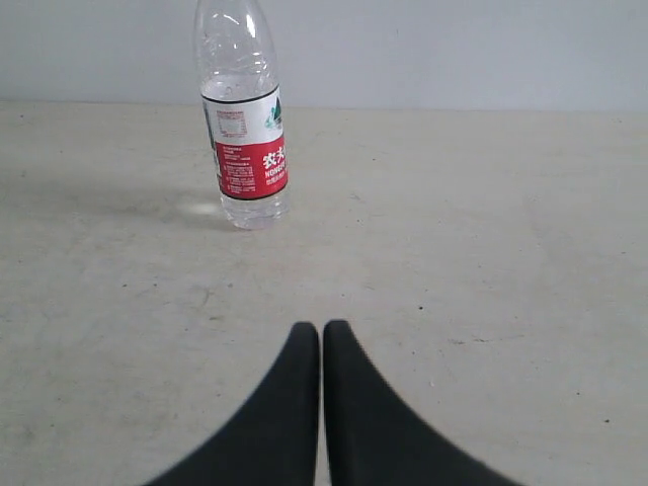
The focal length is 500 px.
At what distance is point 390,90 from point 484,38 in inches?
4.89

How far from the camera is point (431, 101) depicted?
643mm

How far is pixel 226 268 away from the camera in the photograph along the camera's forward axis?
411 mm

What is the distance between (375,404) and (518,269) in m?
0.34

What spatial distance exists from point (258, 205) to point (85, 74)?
0.43 meters

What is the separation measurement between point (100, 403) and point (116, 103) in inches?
20.38

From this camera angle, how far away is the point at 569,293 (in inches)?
14.59

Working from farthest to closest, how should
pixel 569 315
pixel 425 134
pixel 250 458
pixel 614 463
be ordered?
pixel 425 134 > pixel 569 315 > pixel 614 463 > pixel 250 458

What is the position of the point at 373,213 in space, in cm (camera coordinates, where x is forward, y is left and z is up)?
(46.6, -4.7, 0.9)

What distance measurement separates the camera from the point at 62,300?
0.39 meters

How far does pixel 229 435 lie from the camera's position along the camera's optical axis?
7.2cm

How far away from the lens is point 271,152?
40.2 centimetres

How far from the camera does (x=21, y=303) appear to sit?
391 mm

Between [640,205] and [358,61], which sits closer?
[640,205]

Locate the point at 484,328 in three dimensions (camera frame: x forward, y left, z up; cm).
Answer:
(34.6, -11.2, -7.3)

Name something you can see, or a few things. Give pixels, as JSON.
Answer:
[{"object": "water bottle", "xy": [244, 133]}]

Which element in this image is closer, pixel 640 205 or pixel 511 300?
pixel 511 300

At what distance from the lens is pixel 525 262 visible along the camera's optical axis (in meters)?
0.40
